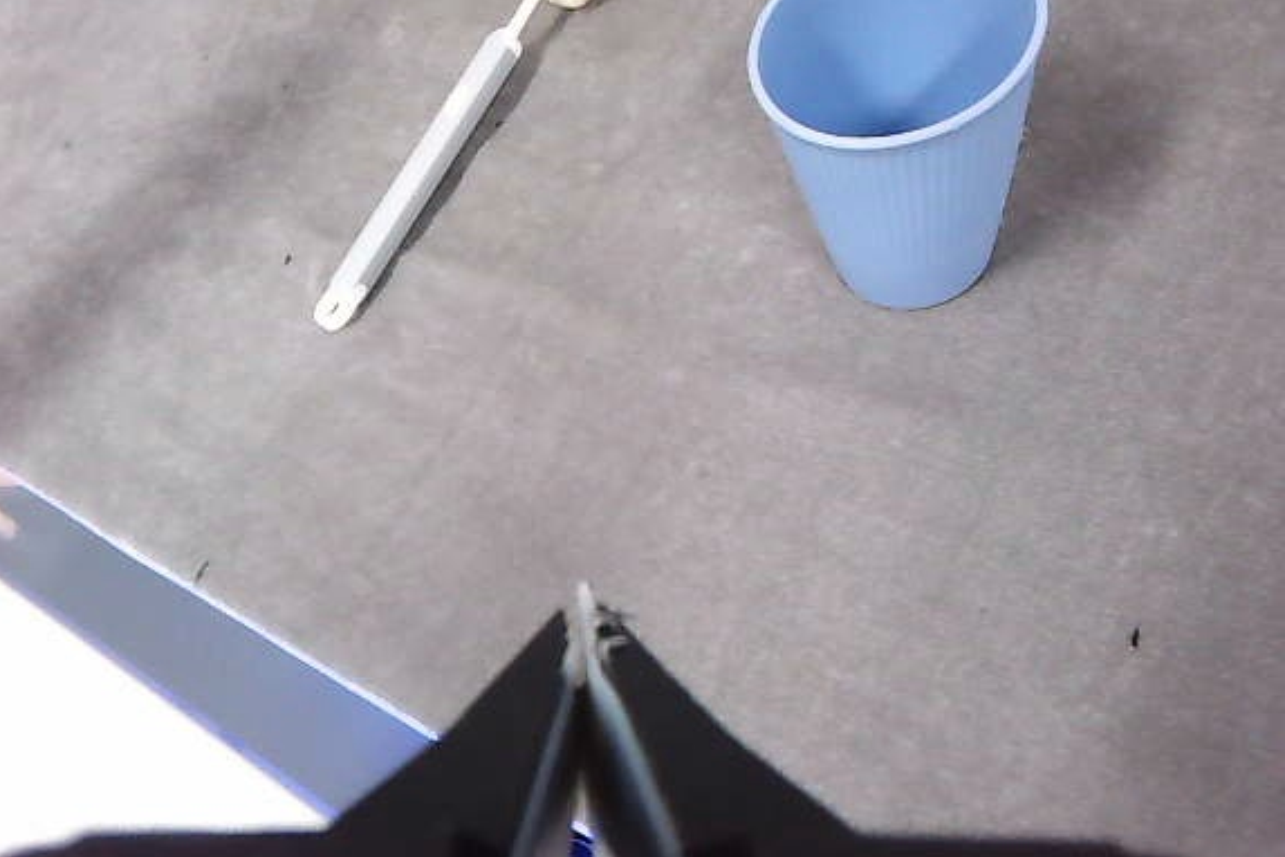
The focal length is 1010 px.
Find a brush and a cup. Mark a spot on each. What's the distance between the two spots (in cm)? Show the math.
Brush: pixel (445, 131), depth ≈ 47.7 cm
Cup: pixel (902, 108), depth ≈ 36.6 cm
Offset across the image ≈ 18.2 cm
Depth offset = 47.7 − 36.6 = 11.1 cm
Total distance = √(offset across the image² + depth offset²) = √(18.2² + 11.1²) = 21.3 cm
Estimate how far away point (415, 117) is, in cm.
50.1
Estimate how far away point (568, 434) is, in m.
0.395
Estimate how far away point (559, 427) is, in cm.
39.8
